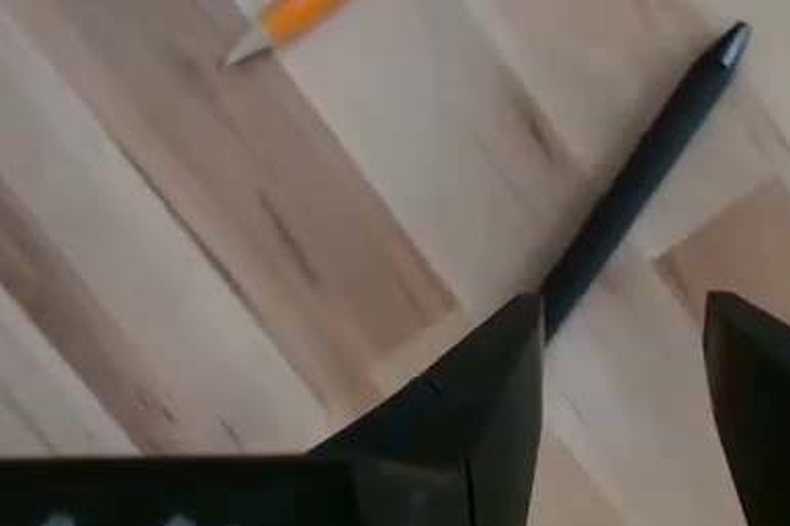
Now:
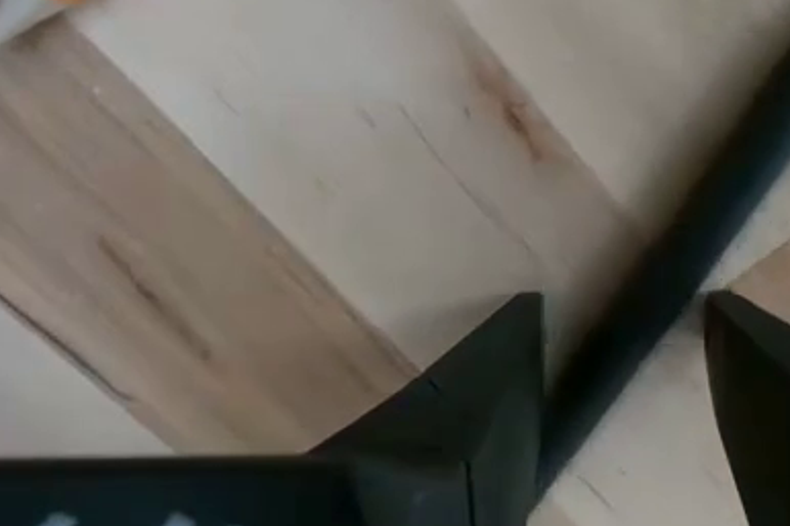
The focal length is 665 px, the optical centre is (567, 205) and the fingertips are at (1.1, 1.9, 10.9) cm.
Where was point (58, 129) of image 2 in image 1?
[252, 120]
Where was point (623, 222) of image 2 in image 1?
[587, 187]
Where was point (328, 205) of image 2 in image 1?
[412, 179]
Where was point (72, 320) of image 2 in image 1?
[234, 253]
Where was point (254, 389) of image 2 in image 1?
[344, 310]
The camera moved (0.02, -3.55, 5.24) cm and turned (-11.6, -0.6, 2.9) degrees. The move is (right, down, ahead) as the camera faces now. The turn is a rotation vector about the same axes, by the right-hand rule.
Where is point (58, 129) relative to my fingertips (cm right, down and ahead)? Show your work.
In image 1: (252, 120)
Lens distortion: small
Without the rotation = (252, 120) rotated by (11.6, 0.6, -2.9) degrees = (239, -5)
Parallax in x = 239 - 58 = 181 px
Pixels from centre = 239 - 567 = -328 px
Depth = (focal length * move right - pixels from centre * move ahead) / parallax = (665 * 0.02 - (-328) * 5.24) / 181 = (13.3 - (-1718.72)) / 181 = 1732.02 / 181 = 9.6 cm
Right of the camera = (x - centre x) * depth / focal length = (58 - 567) * 9.6 / 665 = -7.3 cm
Down from the camera = (y - centre y) * depth / focal length = (129 - 205) * 9.6 / 665 = -1.1 cm
Offset = (right, down, depth) - fingertips = (-7.3, -1.1, 9.6) - (1.1, 1.9, 10.9) = (-8.4, -3.0, -1.3) cm
Is that point where the fingertips would close? no
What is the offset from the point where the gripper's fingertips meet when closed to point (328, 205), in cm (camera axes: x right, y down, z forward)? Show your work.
In image 1: (412, 179)
Lens distortion: small
Without the rotation = (412, 179) rotated by (11.6, 0.6, -2.9) degrees = (411, 50)
Parallax in y = 50 - 205 = -155 px
Pixels from centre = 50 - 205 = -155 px
Depth = (focal length * move down - pixels from centre * move ahead) / parallax = (665 * (-3.55) - (-155) * 5.24) / (-155) = (-2360.75 - (-812.2)) / (-155) = -1548.55 / (-155) = 10.0 cm
Right of the camera = (x - centre x) * depth / focal length = (328 - 567) * 10.0 / 665 = -3.6 cm
Down from the camera = (y - centre y) * depth / focal length = (205 - 205) * 10.0 / 665 = 0.0 cm
Offset = (right, down, depth) - fingertips = (-3.6, 0.0, 10.0) - (1.1, 1.9, 10.9) = (-4.7, -1.9, -0.9) cm
Is that point where the fingertips would close? no
